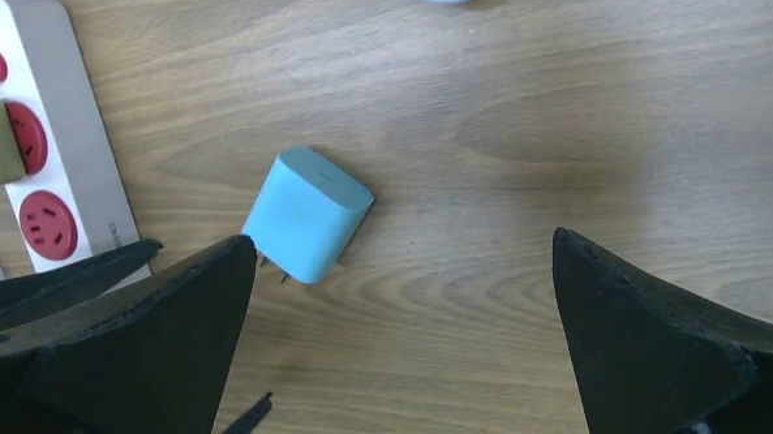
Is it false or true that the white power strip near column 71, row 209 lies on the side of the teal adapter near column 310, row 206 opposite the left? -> false
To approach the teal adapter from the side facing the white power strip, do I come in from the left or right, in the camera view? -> left
